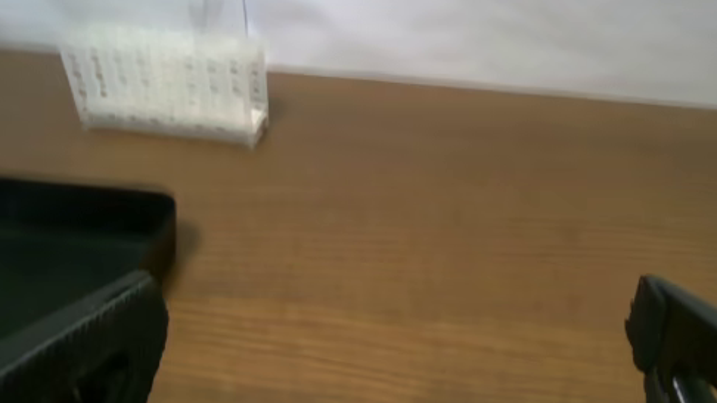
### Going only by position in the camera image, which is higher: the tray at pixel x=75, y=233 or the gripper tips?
the tray at pixel x=75, y=233

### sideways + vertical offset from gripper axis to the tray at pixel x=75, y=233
23 cm to the left and 14 cm down

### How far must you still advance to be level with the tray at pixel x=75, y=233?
20 cm

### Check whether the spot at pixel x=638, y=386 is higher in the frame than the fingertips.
no

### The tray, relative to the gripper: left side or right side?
left

